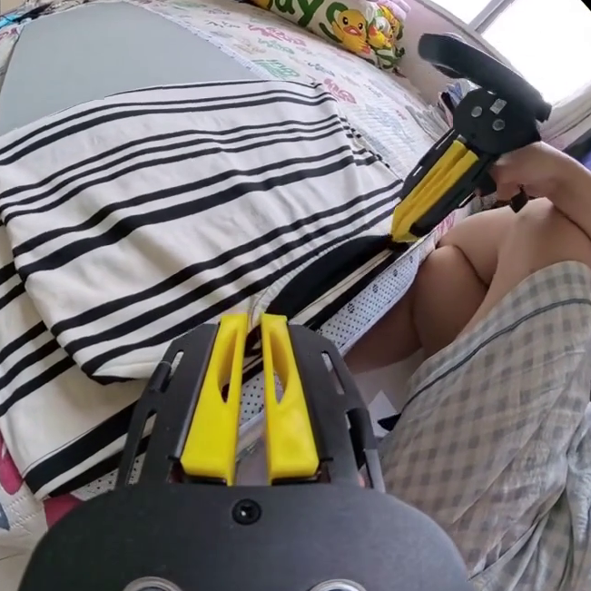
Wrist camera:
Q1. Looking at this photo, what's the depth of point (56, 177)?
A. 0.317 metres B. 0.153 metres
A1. B

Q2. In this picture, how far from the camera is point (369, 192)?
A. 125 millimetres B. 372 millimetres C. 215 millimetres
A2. B

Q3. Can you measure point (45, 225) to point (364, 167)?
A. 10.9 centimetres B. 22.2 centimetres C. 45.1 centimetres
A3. C

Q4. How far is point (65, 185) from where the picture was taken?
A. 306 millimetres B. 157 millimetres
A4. B

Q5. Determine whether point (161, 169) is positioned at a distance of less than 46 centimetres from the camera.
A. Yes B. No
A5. A

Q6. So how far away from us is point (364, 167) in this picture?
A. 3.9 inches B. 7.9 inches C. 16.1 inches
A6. C

